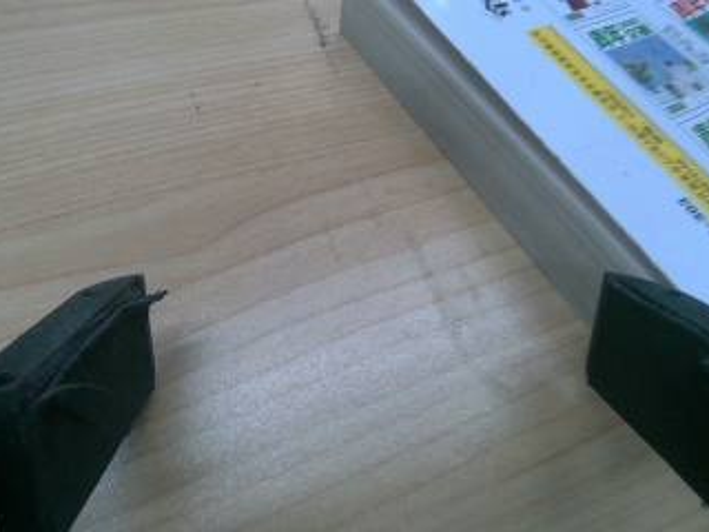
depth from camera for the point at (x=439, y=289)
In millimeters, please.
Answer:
About 116 millimeters.
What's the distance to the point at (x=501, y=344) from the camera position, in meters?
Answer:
Roughly 0.111 meters from the viewpoint.
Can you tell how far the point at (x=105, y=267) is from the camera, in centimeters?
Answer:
I'd estimate 11.0 centimeters.
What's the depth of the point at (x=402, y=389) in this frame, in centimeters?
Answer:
The depth is 10.4 centimeters.
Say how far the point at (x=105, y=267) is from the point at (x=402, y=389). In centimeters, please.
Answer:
approx 7.4 centimeters
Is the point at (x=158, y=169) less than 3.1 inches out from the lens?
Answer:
No
